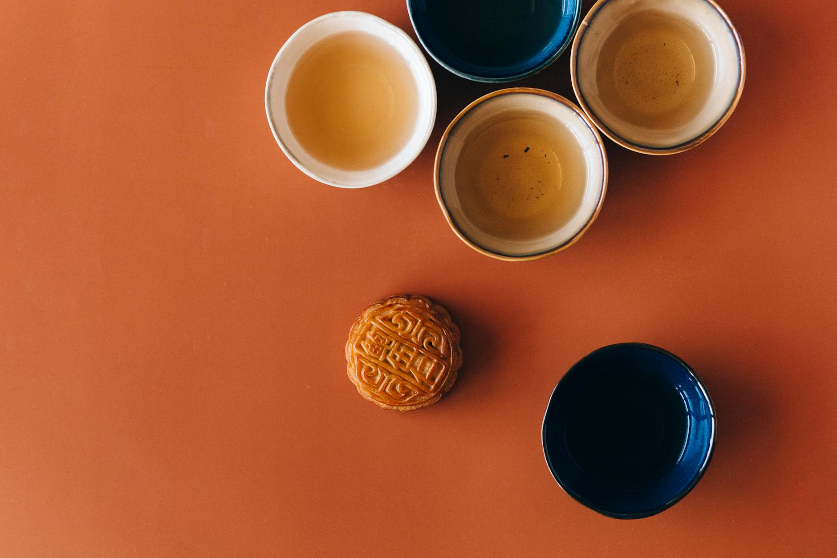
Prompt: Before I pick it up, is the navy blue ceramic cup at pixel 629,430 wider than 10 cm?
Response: no

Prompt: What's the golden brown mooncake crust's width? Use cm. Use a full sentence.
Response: The true width of the golden brown mooncake crust is 5.3 cm.

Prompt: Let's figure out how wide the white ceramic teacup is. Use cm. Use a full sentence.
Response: A grasp on the white ceramic teacup requires a jaw opening of about 7.4 cm.

